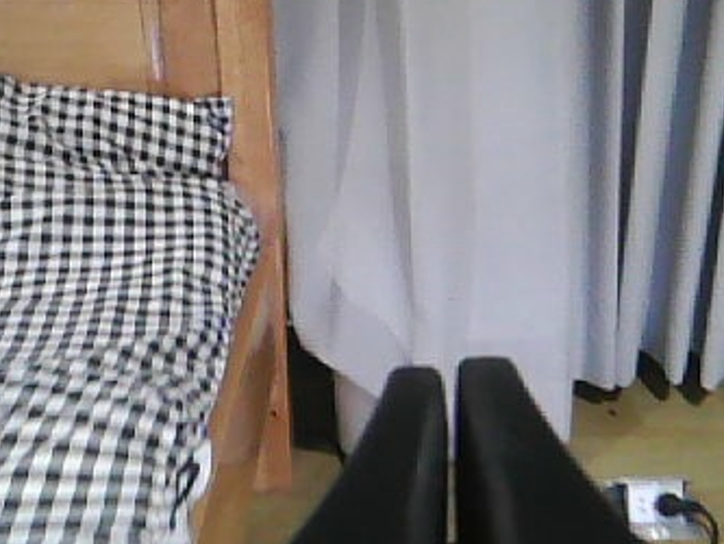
In this image, the point at (683, 503) is behind the point at (35, 209) by roughly 36 centimetres.
The camera's distance to the point at (22, 373) comes out to 87 centimetres.
The distance from the camera to the point at (664, 283) is 169 centimetres.
The point at (668, 118) appears at a camera distance of 152 centimetres.
